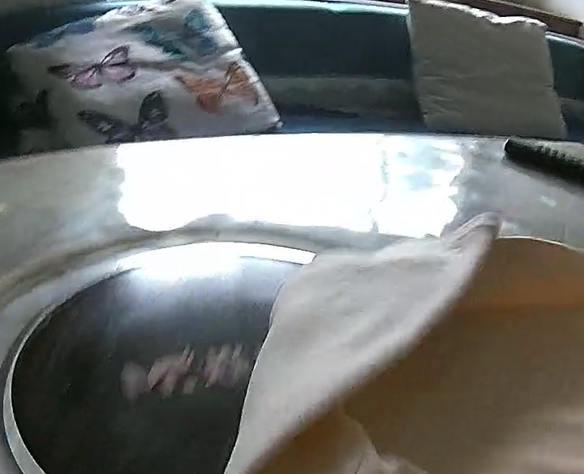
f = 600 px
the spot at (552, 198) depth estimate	55 centimeters
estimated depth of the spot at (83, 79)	142 centimeters
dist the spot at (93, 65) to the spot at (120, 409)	138 centimeters
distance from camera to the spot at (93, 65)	145 centimeters
